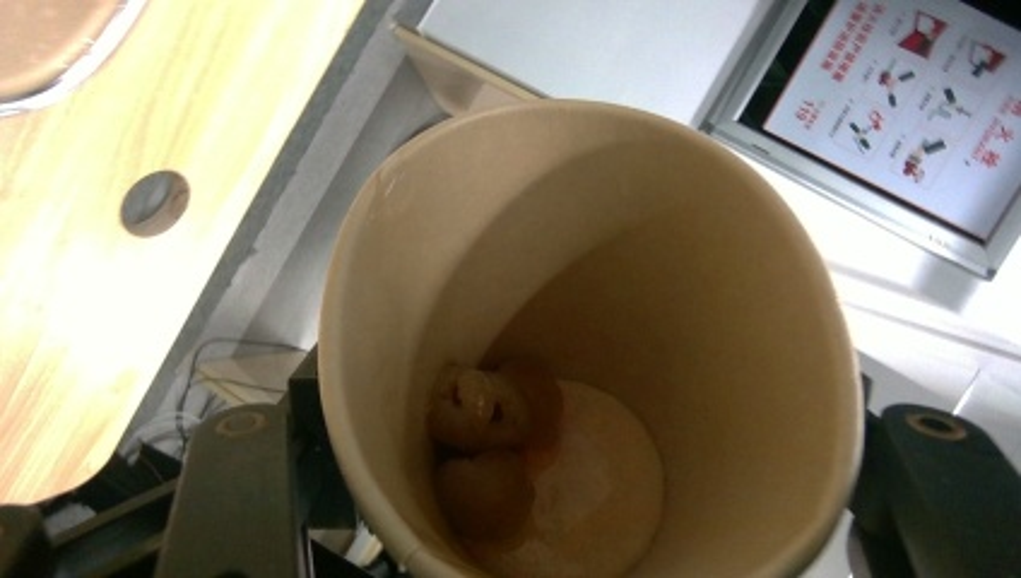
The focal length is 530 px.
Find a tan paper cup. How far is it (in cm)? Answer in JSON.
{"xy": [564, 234], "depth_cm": 11.9}
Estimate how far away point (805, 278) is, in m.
0.081
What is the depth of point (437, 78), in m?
1.714
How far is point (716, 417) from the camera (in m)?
0.106
